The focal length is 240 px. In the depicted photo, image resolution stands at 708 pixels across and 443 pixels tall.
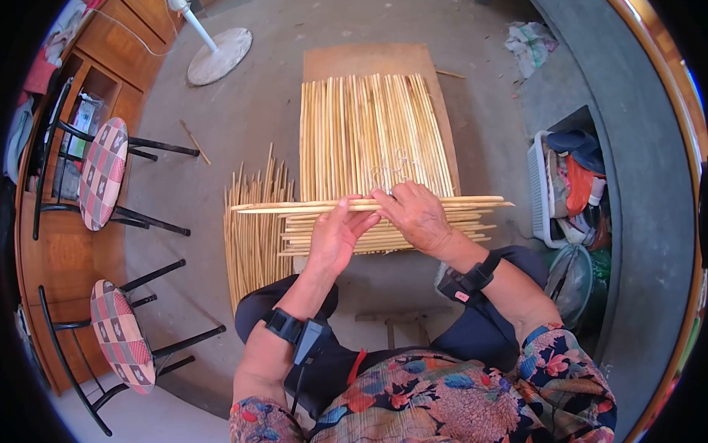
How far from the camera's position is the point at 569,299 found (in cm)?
50.0

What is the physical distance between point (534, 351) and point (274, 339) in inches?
13.52

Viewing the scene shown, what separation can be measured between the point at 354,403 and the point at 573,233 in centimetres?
83.9

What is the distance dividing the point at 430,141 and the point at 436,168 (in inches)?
2.97

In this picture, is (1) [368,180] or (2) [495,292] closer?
(2) [495,292]

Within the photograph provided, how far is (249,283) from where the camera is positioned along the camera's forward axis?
0.767m

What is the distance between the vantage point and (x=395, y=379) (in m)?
0.270

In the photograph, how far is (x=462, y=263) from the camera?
323mm

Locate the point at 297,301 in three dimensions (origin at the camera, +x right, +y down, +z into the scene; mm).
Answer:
(-80, 113, 315)

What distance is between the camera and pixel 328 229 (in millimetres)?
340

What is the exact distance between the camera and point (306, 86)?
1.926 feet

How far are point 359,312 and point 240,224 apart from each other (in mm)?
514

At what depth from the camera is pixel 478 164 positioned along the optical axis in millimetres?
742

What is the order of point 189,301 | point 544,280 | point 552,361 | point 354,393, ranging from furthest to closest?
1. point 189,301
2. point 544,280
3. point 354,393
4. point 552,361

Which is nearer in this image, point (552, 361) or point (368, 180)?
point (552, 361)

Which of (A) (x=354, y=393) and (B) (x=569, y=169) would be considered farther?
(B) (x=569, y=169)

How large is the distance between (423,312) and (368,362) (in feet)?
1.259

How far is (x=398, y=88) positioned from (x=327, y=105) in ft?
0.676

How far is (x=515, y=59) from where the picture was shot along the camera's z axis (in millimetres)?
757

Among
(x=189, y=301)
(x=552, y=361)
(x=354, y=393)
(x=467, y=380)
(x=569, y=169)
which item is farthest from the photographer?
(x=189, y=301)

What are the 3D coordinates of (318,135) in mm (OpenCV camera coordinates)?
(-93, -223, 582)

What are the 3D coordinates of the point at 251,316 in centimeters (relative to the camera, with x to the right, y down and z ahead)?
(-16.0, 14.9, 32.3)

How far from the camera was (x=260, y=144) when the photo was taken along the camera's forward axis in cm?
79.2
